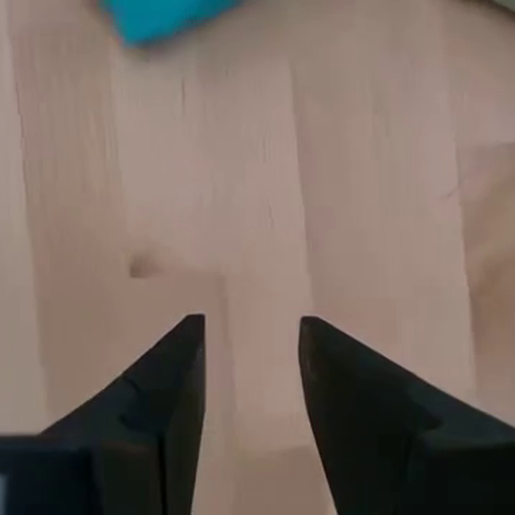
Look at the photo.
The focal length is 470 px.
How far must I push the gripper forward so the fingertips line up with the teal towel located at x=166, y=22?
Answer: That'd be 0.153 m.
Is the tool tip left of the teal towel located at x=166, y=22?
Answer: No.
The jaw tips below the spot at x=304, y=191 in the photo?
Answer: Yes.
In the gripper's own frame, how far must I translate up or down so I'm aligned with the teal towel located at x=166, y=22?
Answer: It's 0.083 m up.
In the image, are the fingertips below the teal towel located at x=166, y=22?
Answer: Yes.
